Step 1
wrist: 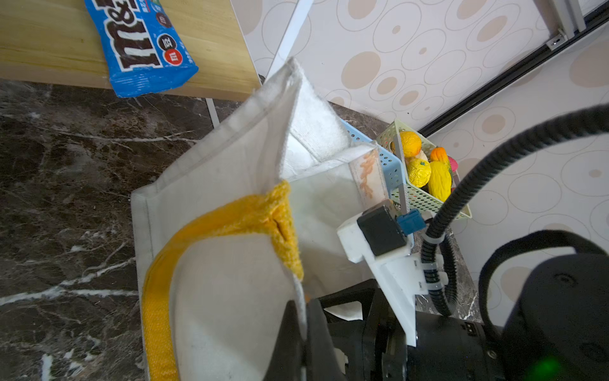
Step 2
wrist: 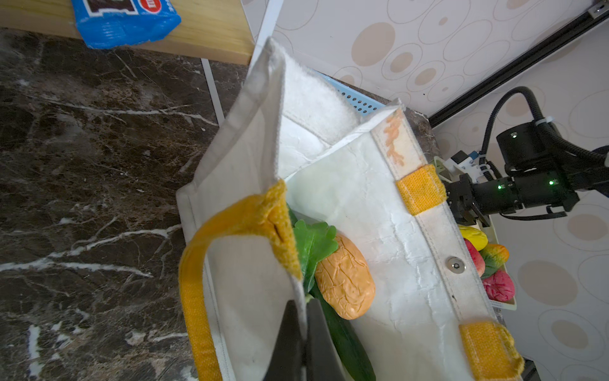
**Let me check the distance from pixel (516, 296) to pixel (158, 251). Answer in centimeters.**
89.0

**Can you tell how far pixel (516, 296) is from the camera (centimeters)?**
60.6

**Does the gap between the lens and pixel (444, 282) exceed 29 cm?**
no

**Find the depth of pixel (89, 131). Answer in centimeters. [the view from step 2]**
25.9

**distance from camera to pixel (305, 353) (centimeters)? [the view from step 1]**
7.2

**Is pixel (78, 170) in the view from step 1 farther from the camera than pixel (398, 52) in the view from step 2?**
no

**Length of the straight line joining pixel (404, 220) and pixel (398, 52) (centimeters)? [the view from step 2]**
50.2

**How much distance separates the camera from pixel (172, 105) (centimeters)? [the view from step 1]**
35.1

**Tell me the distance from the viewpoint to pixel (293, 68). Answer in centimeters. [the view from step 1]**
11.5

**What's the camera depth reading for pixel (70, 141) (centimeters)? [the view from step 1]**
26.3

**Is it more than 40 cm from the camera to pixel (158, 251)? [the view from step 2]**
no

